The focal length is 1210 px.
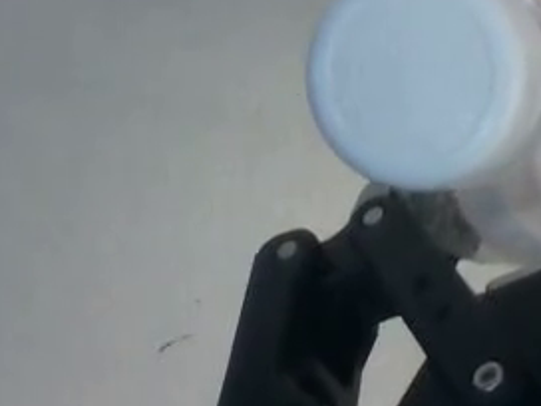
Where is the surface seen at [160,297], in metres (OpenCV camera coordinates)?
(-0.044, 0.038, 0.493)

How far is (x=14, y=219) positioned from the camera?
1.524ft

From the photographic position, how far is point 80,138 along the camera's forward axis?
0.44 metres

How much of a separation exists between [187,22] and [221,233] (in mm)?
93

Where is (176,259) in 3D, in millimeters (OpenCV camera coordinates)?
(-37, 22, 482)

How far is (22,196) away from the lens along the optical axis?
1.503ft

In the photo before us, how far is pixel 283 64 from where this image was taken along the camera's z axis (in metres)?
0.43

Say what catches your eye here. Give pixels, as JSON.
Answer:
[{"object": "white cap", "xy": [430, 74]}]

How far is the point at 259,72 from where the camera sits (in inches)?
17.02

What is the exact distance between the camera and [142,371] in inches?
20.38

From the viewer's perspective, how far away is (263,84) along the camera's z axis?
43.5 cm

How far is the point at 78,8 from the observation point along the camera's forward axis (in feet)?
1.35

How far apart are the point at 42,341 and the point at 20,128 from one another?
4.07 inches

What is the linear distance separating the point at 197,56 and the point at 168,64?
0.035ft
